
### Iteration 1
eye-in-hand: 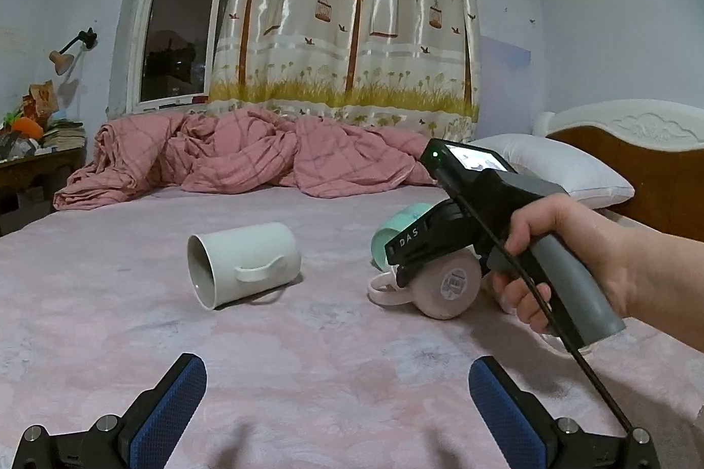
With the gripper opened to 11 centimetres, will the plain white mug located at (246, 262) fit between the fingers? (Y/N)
Y

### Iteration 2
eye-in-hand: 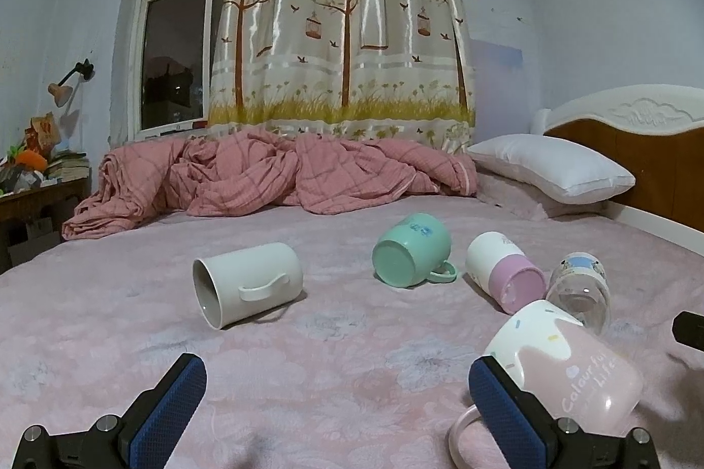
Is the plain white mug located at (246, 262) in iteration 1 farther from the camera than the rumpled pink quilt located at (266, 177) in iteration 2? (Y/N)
N
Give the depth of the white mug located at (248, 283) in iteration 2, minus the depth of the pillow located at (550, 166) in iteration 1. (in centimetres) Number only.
-44.7
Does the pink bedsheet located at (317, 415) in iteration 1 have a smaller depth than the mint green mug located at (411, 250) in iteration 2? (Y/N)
Y
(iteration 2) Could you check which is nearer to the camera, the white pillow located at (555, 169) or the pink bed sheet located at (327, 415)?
pink bed sheet
